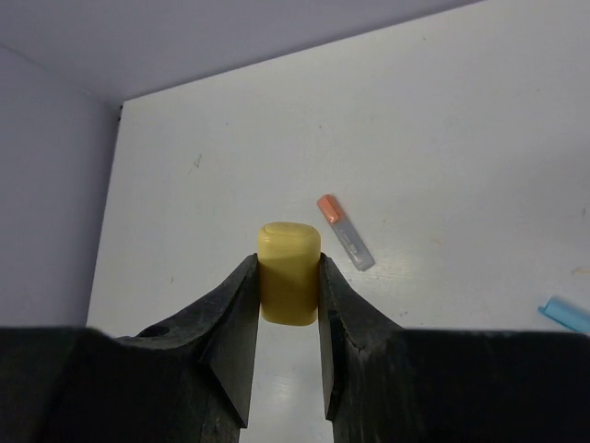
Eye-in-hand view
Is the gap between the camera and the surface at (540, 108) smaller than 0.3 m?
=> no
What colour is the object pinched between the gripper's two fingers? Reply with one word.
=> Yellow
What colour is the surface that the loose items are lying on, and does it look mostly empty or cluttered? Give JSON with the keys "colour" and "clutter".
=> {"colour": "white", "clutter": "mostly empty"}
Q: distance between the yellow cap located at (289, 272) and the surface at (256, 84)?
=> 0.566 m
What depth would a depth sensor at the camera report for the yellow cap located at (289, 272)?
=> 0.133 m
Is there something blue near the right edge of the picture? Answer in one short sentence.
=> Yes, a blue object is partly visible at the right edge.
